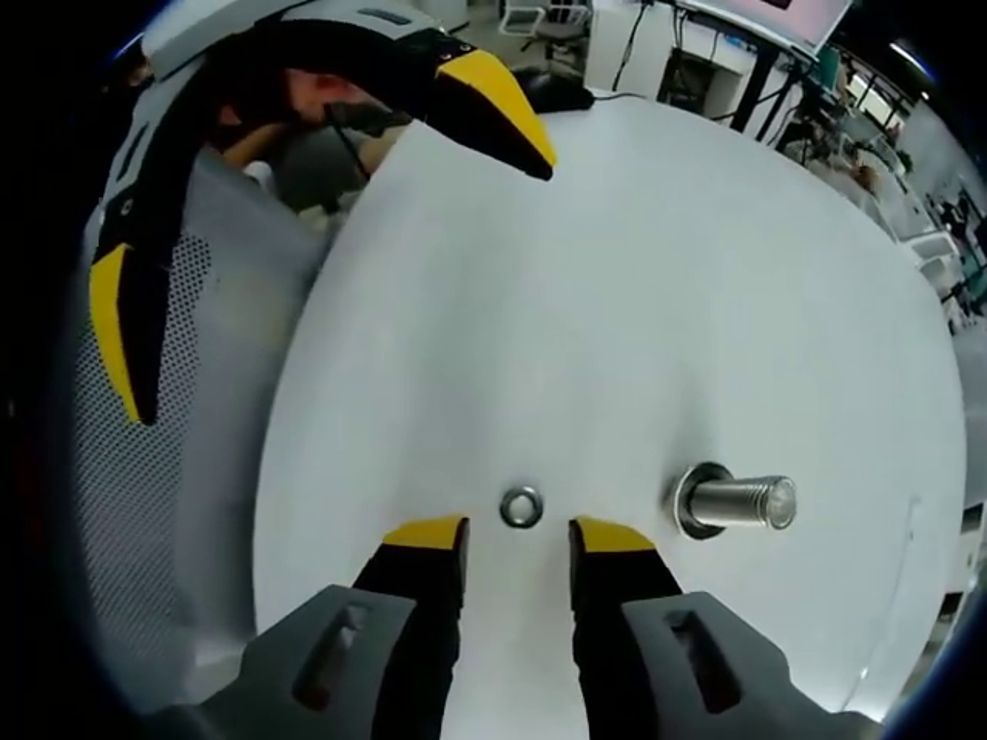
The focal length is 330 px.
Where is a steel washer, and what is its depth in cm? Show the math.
Pixel: (522, 506)
Edge pixels: (500, 507), (542, 507)
Apparent size = 542 − 500 = 42 px
Real size ≈ 1.8 cm
Distance from the camera = focal length × real size / apparent size = 330 × 1.8 / 42 = 14.1 cm
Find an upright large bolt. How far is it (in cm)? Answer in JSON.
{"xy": [737, 501], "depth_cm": 8.5}
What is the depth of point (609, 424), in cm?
14.3
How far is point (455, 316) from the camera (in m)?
0.16
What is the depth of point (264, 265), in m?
0.15
